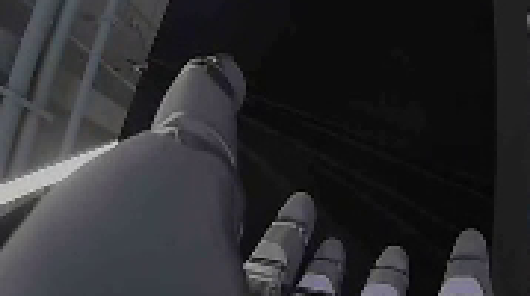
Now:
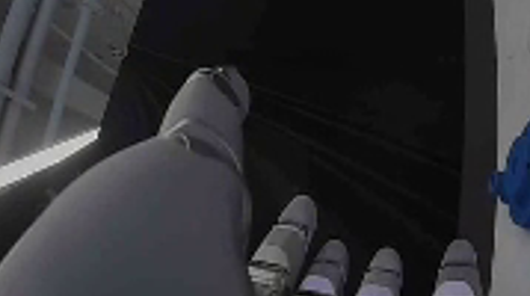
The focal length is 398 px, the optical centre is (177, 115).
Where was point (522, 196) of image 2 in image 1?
out of view
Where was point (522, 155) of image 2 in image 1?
out of view
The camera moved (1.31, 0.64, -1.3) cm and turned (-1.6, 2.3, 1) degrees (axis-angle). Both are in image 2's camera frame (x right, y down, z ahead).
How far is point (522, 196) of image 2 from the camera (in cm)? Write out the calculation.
Match in image 1: out of view, so can't triangulate
Depth ≈ 19.0 cm
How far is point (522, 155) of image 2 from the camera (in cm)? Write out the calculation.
Match in image 1: out of view, so can't triangulate
Depth ≈ 19.3 cm
